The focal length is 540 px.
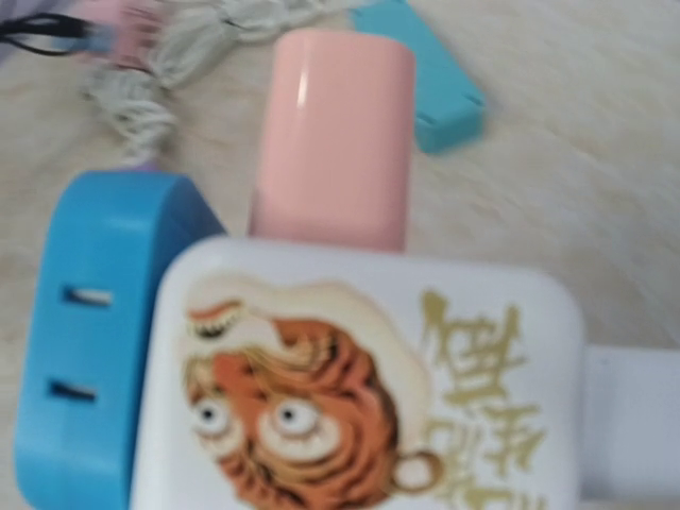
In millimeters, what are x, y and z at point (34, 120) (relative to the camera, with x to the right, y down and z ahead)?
(-313, -141, 513)

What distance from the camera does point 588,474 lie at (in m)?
0.070

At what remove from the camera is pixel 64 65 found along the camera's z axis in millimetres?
558

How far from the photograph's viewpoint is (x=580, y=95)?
0.373m

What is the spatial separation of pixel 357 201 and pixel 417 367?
3.2 centimetres

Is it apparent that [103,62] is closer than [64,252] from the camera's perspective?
No

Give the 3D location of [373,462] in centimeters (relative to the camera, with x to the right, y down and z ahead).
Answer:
(0.4, 2.3, 5.9)

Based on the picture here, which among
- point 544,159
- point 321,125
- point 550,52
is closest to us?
point 321,125

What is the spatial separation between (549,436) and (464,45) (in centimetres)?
42.2

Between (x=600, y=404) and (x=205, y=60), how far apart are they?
479 millimetres

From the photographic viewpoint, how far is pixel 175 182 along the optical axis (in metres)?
0.080

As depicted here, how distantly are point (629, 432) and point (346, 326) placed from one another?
46mm

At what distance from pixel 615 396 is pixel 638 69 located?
1.288ft

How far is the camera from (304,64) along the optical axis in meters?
0.090

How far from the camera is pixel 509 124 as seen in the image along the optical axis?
372 millimetres

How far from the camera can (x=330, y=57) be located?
0.295 feet

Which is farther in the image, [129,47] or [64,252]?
[129,47]

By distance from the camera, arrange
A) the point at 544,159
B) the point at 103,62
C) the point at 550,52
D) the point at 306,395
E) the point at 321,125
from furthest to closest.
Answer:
the point at 103,62 → the point at 550,52 → the point at 544,159 → the point at 321,125 → the point at 306,395

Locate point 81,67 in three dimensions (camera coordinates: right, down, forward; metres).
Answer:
(-0.278, -0.206, 0.545)

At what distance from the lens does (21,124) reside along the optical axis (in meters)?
0.516

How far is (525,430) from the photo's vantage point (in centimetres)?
6.1

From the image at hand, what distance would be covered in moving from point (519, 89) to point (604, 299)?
0.588ft

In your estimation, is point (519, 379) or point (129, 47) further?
point (129, 47)
